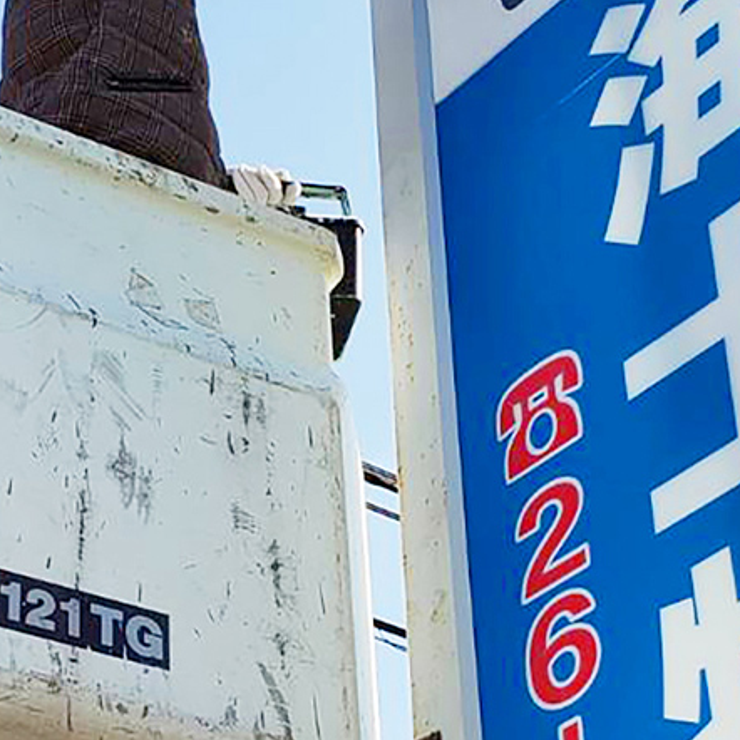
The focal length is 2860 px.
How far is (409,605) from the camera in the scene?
14.2 feet

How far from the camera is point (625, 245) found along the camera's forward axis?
412 centimetres

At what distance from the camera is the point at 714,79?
409 centimetres

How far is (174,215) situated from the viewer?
4447mm

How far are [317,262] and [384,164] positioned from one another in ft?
1.00

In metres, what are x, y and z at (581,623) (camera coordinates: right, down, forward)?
(0.29, 0.35, 3.90)

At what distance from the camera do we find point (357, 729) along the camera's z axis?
4106mm

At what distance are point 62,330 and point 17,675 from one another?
0.58 metres

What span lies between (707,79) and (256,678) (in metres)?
1.07

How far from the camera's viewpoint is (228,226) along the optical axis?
4.50 metres

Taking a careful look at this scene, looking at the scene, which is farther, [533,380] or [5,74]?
[5,74]

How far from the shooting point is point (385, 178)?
15.7 ft

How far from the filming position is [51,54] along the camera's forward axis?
499cm

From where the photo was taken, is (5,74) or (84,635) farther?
(5,74)

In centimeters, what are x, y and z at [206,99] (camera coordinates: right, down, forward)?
(-29, -47, 500)

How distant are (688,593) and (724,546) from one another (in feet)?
0.25

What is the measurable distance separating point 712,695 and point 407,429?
949mm

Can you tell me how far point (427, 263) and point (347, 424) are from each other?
33 centimetres

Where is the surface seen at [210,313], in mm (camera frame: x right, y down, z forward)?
(-245, -86, 4384)

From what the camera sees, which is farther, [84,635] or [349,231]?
[349,231]

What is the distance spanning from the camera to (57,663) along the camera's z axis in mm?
3827
